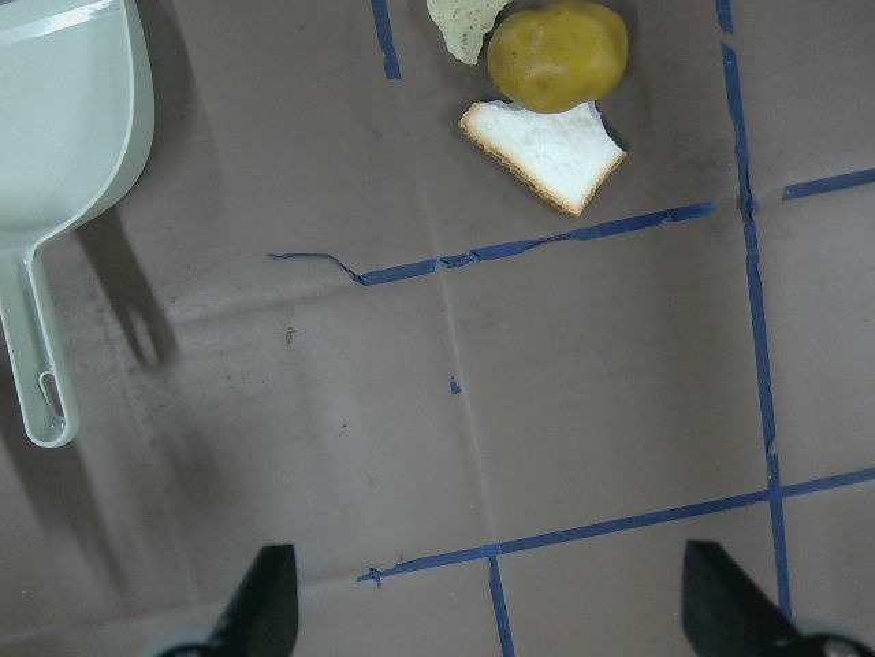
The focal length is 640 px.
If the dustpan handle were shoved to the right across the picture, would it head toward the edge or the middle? The middle
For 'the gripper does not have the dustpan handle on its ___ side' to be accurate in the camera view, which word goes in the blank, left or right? Right
